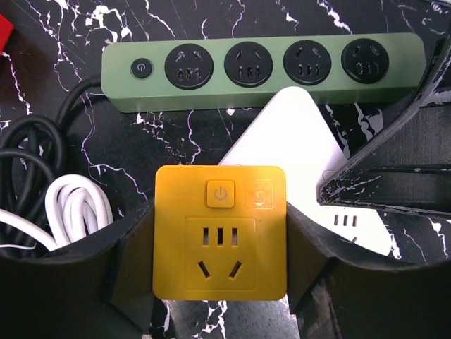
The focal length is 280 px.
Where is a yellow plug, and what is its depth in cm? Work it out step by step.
Location: (220, 236)
Opposite edges: (219, 166), (219, 299)
Size in pixels = 299 - 166 = 133 px
Real size ~ 5.8 cm
Distance = focal length * real size / size in pixels = 280 * 5.8 / 133 = 12.2 cm
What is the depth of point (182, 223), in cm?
12.1
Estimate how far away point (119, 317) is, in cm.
8.7
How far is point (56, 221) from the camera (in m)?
0.184
